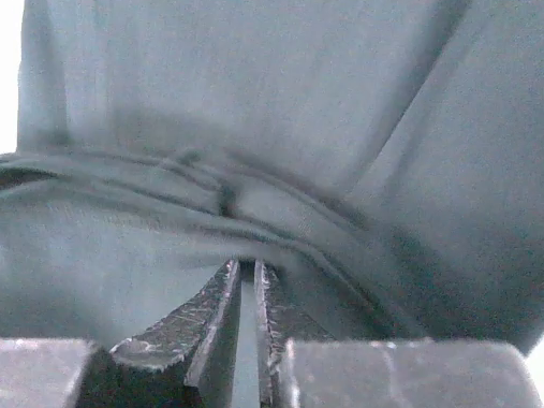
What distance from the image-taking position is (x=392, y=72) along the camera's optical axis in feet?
0.46

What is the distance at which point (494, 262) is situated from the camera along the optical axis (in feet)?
0.45

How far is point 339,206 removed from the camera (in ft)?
0.51

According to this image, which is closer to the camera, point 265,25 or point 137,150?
point 265,25

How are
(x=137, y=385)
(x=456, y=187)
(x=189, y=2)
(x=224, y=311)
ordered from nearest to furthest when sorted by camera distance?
(x=137, y=385)
(x=224, y=311)
(x=456, y=187)
(x=189, y=2)

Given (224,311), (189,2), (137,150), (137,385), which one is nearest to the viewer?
(137,385)

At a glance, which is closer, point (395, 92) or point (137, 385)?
point (137, 385)

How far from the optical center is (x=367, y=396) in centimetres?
3.1

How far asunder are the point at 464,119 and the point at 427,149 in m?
0.01

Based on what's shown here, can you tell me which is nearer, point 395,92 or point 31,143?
point 395,92

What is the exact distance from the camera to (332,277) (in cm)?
15.1

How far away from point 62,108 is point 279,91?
106 millimetres

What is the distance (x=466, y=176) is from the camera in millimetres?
135

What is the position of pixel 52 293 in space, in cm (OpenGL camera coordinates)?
(-11.5, -4.7, -21.5)

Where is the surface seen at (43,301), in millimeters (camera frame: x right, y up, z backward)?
(-121, -51, -218)

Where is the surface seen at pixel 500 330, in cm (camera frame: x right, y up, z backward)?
(7.8, -4.3, -14.4)

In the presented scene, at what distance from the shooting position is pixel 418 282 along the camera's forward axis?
0.15 metres

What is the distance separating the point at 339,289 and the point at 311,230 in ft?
0.08

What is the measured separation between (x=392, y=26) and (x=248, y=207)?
7.8cm

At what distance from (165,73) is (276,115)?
5.0 cm

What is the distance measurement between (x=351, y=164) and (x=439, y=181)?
0.03 meters

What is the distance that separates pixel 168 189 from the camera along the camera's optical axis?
170mm

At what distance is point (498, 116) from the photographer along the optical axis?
0.13m
